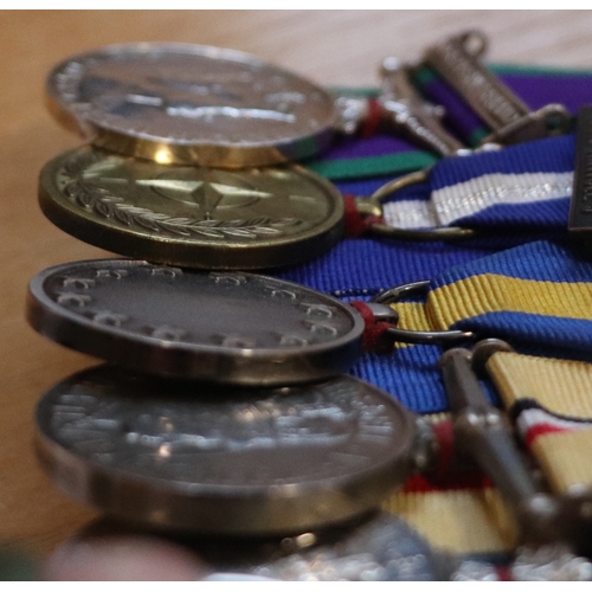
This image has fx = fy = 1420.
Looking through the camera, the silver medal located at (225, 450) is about 13 centimetres away.
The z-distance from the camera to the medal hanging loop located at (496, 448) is 13 centimetres.
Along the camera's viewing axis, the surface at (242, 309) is 14 centimetres out.
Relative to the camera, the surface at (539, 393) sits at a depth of 14 centimetres.
